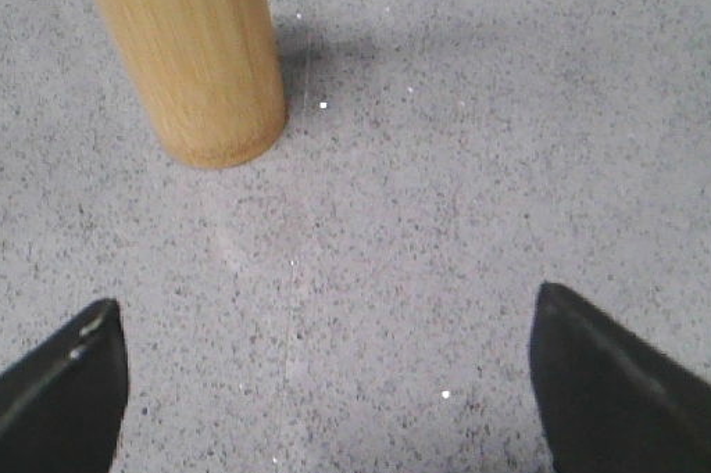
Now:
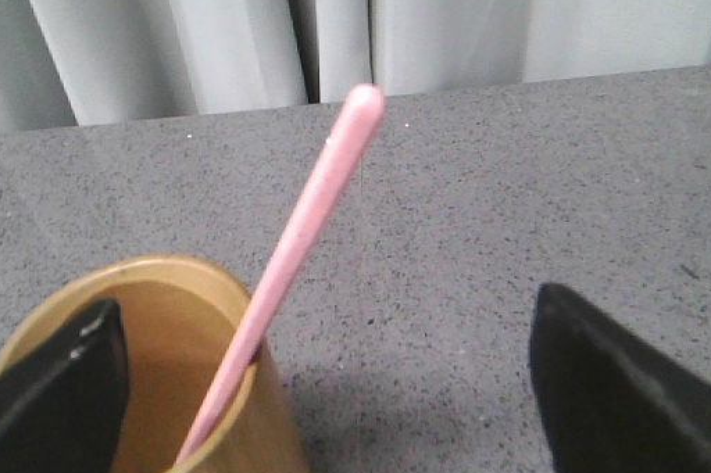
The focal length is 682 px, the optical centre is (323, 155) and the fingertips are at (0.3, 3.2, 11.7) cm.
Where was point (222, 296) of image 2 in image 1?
out of view
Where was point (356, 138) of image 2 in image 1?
out of view
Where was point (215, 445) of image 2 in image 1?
out of view
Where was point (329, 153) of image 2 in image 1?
out of view
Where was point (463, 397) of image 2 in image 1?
[383, 34]
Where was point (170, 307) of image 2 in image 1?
out of view
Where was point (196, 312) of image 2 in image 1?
out of view
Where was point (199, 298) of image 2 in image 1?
out of view
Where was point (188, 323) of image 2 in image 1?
out of view
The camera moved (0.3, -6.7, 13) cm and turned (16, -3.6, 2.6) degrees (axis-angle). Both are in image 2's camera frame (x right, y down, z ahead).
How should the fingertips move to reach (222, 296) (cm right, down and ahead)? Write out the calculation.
In image 1: out of view, so can't triangulate
Depth by eye: about 21.4 cm
Right of the camera = (x - centre x) * depth / focal length = (222 - 323) * 21.4 / 682 = -3.2 cm
Down from the camera = (y - centre y) * depth / focal length = (296 - 155) * 21.4 / 682 = 4.4 cm
From the fingertips = (right, down, depth) - fingertips = (-3.2, 4.4, 21.4) - (0.3, 3.2, 11.7) = (-3.5, 1.2, 9.7) cm
Would closing now pinch that exact spot? no
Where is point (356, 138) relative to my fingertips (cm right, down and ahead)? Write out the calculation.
In image 1: out of view, so can't triangulate
Depth by eye: about 13.2 cm
Right of the camera = (x - centre x) * depth / focal length = (356 - 323) * 13.2 / 682 = 0.6 cm
Down from the camera = (y - centre y) * depth / focal length = (138 - 155) * 13.2 / 682 = -0.3 cm
From the fingertips = (right, down, depth) - fingertips = (0.6, -0.3, 13.2) - (0.3, 3.2, 11.7) = (0.3, -3.5, 1.5) cm
Would closing now pinch that exact spot? no
